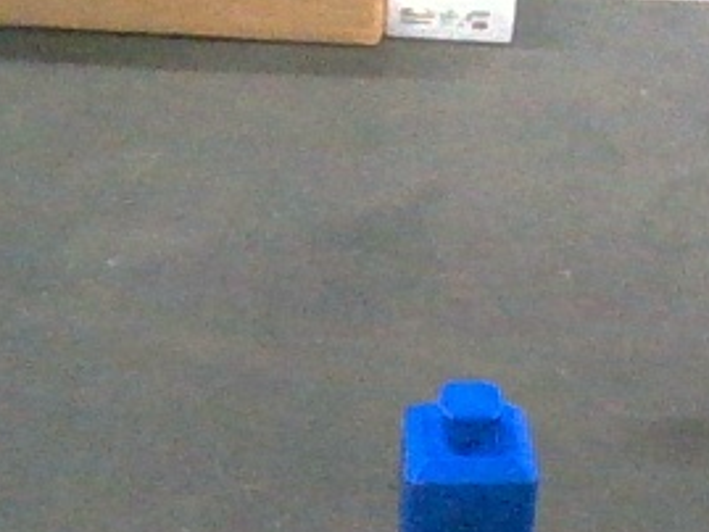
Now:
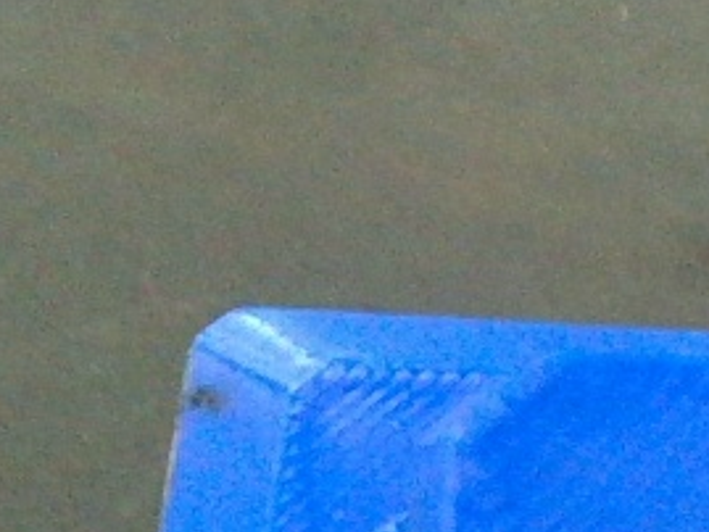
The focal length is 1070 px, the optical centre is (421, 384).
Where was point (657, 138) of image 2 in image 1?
[600, 361]
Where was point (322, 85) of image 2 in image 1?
[339, 330]
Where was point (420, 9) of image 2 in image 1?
[409, 275]
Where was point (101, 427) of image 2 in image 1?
out of view
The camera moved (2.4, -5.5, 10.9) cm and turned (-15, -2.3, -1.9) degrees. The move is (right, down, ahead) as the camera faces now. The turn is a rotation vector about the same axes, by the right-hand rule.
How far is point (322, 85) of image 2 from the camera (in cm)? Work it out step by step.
Same point in image 1: (339, 330)
Lens distortion: small
Without the rotation = (339, 330) rotated by (15, 2.3, 1.9) degrees = (386, 37)
Parallax in x = 386 − 322 = 64 px
Pixels from centre = 386 − 421 = -35 px
Depth = (focal length × move right − pixels from centre × move ahead) ÷ parallax = (1070 × 2.4 − (-35) × 10.9) ÷ 64 = (2568 − (-381.5)) ÷ 64 = 2949.5 ÷ 64 = 46.1 cm
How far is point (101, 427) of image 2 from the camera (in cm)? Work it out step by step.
Same point in image 1: out of view, so can't triangulate
Estimated depth ≈ 33.1 cm
